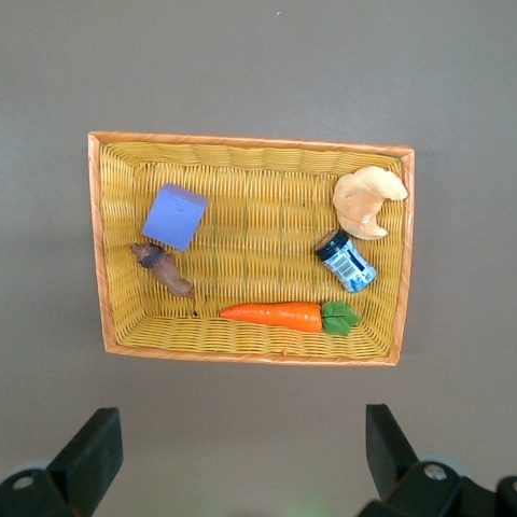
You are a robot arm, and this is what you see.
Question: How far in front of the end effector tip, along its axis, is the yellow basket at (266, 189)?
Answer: 415 mm.

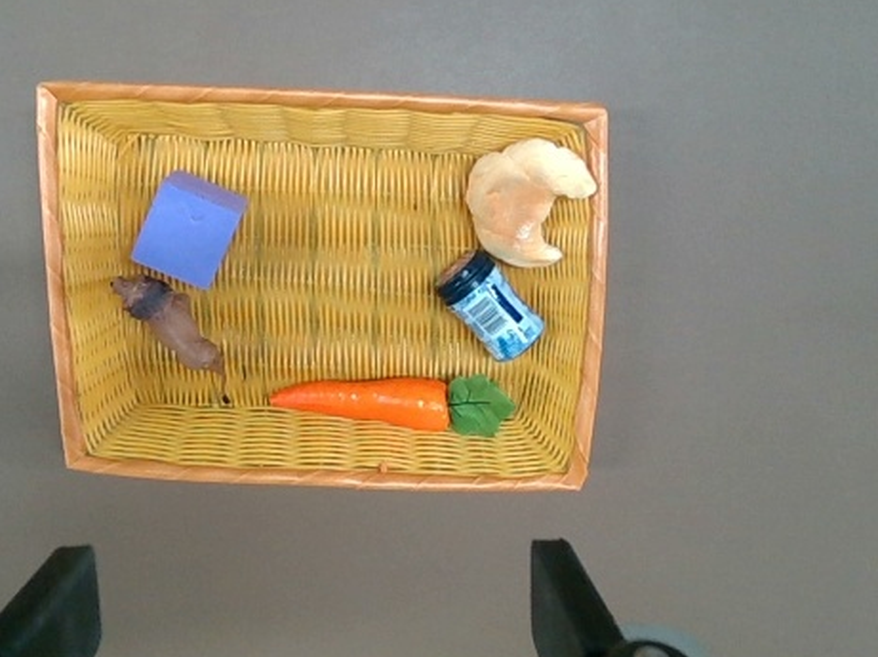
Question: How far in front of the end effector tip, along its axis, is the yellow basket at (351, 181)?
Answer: 418 mm.

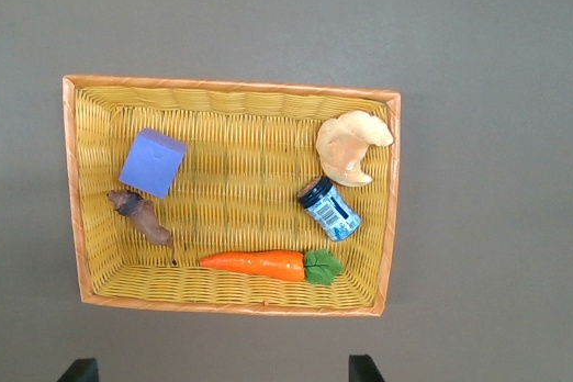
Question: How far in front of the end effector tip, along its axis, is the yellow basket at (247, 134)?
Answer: 407 mm.

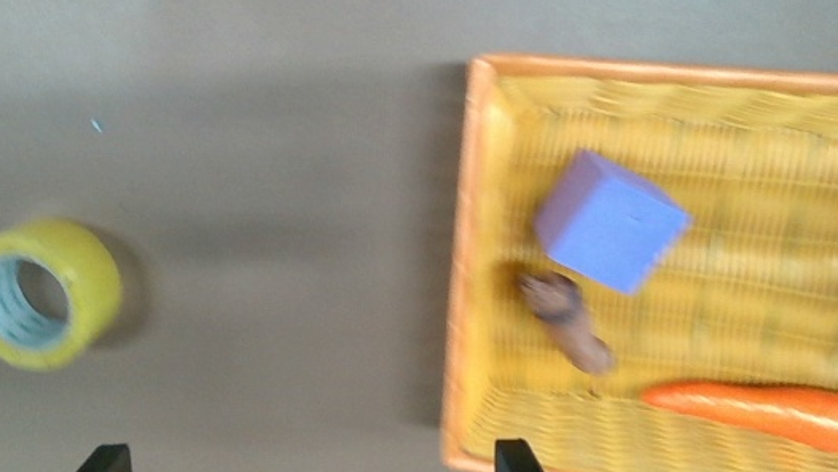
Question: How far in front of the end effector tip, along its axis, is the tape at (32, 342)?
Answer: 318 mm.

